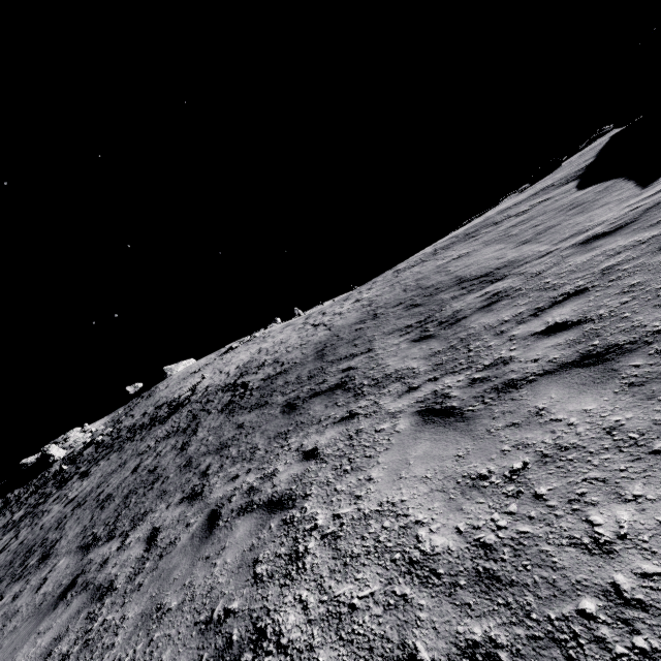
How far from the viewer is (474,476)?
9.18ft

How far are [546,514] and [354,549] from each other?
1542 millimetres

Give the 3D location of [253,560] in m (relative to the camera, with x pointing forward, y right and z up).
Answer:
(3.59, -0.84, -2.49)

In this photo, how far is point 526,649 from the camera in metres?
1.54

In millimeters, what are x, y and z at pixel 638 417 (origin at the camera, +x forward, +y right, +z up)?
(2312, 2157, -611)

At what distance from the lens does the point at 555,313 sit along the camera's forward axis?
480 cm

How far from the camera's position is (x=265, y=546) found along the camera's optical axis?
369 centimetres

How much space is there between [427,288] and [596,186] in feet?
23.0

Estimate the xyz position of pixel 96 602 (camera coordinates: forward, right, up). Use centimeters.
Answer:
(542, -384, -446)

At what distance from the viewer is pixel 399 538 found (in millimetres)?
2645

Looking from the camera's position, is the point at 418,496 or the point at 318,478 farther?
the point at 318,478

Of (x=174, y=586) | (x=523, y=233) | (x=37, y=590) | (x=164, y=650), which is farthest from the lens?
(x=523, y=233)

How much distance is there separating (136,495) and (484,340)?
11.1 metres

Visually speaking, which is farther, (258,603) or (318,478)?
(318,478)

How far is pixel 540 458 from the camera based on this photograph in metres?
2.54

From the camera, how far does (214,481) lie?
7.53m

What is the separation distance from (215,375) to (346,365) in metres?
23.3

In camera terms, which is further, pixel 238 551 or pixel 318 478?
pixel 318 478

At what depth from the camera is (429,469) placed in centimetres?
326

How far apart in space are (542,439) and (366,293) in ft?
67.1

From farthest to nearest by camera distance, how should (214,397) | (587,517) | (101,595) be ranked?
1. (214,397)
2. (101,595)
3. (587,517)

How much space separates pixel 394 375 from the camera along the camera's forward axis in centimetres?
689

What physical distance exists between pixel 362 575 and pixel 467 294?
8447 millimetres
